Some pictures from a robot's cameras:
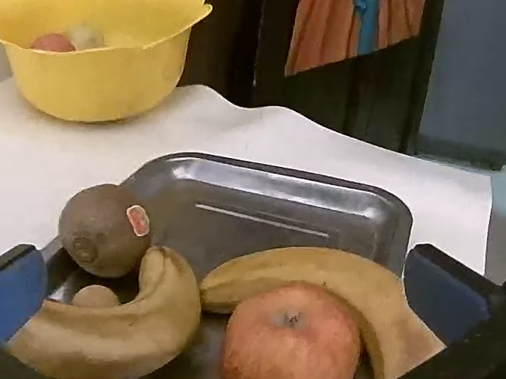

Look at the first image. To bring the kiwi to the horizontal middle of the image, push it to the right.
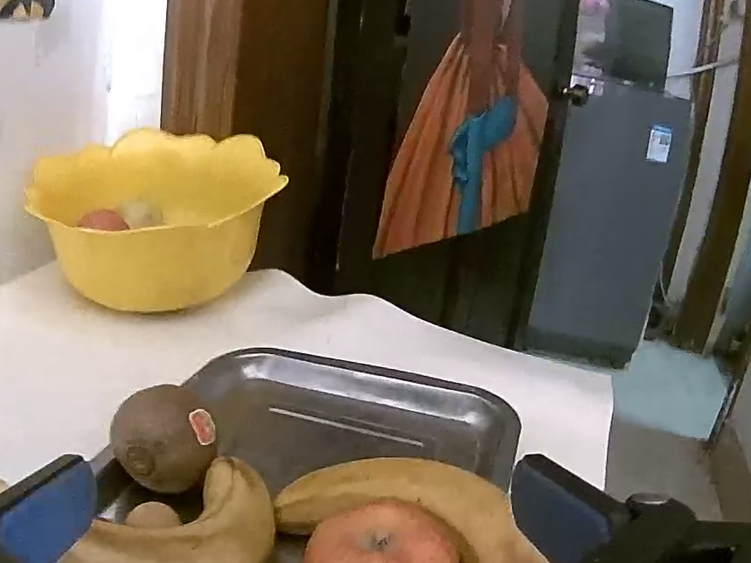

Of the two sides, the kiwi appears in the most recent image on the left.
